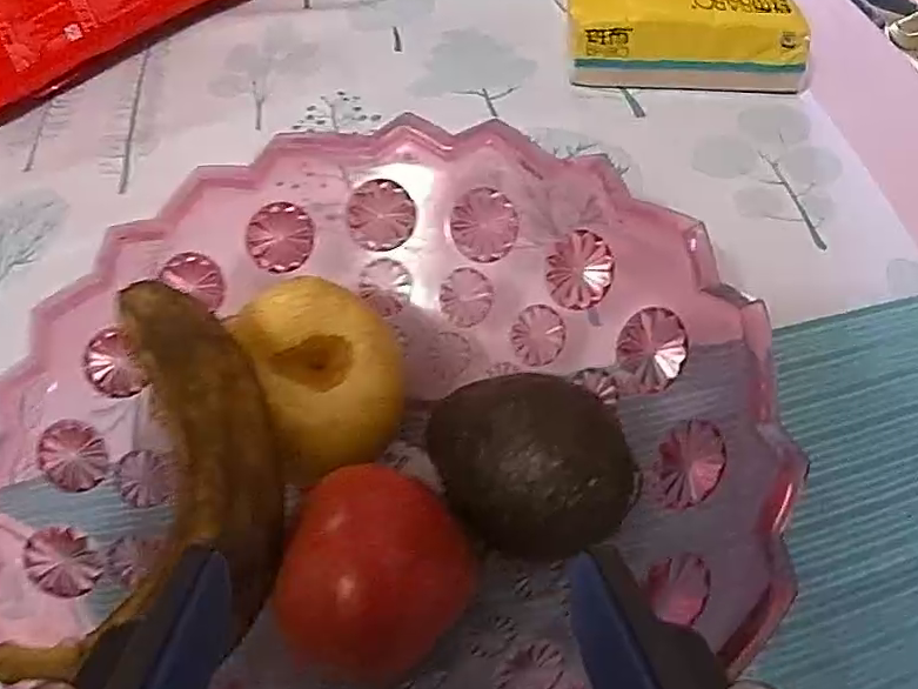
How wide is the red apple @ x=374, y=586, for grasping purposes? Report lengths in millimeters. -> 54 mm
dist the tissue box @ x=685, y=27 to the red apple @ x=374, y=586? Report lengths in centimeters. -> 31.2 cm
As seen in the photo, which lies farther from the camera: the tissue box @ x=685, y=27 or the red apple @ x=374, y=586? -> the tissue box
